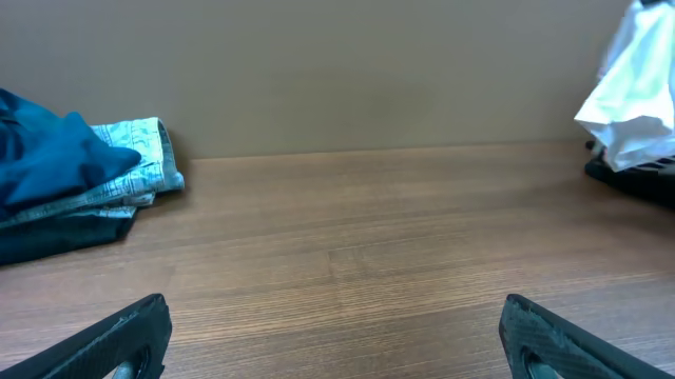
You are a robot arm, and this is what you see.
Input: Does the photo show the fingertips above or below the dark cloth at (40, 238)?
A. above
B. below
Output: B
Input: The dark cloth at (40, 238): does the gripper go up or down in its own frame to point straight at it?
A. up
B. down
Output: B
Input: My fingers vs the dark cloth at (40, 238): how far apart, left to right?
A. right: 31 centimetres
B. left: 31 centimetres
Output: B
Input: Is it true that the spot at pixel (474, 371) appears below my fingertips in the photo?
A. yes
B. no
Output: A
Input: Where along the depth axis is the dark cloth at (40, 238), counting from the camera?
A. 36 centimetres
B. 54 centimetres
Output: A
